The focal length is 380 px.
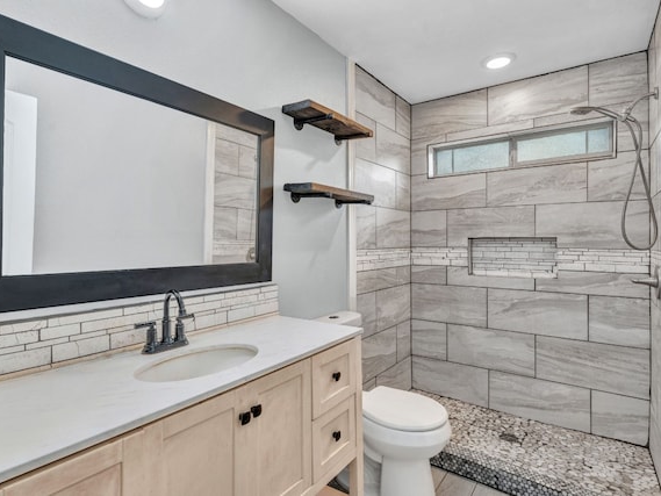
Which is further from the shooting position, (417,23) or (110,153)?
(417,23)

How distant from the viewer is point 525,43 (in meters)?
2.32

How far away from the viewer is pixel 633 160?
242 cm

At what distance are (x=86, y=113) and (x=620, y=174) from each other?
291 centimetres

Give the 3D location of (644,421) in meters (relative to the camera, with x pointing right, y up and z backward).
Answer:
(1.93, -1.06, -2.38)

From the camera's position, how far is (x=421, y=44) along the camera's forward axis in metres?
2.33

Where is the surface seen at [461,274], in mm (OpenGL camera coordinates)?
(1029, -210, -3003)

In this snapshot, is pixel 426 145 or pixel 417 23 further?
pixel 426 145

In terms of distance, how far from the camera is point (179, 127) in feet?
4.80

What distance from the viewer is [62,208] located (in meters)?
1.12

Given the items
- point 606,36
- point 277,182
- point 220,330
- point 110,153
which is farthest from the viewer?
point 606,36

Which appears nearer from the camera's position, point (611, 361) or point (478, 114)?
point (611, 361)

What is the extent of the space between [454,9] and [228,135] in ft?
4.47

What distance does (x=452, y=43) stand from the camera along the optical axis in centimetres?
231

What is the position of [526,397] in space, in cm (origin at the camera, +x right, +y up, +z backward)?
(139, -107, -273)

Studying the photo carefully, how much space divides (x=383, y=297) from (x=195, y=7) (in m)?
2.10

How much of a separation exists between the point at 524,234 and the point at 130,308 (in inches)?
102

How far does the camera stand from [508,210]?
2830 mm

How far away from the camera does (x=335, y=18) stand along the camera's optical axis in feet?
6.67

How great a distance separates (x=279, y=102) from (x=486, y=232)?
1.86 metres

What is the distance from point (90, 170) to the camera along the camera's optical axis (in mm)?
1187

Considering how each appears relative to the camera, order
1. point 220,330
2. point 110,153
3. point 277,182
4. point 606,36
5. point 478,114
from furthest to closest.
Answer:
point 478,114 → point 606,36 → point 277,182 → point 220,330 → point 110,153

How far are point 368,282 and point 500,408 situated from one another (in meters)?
1.37
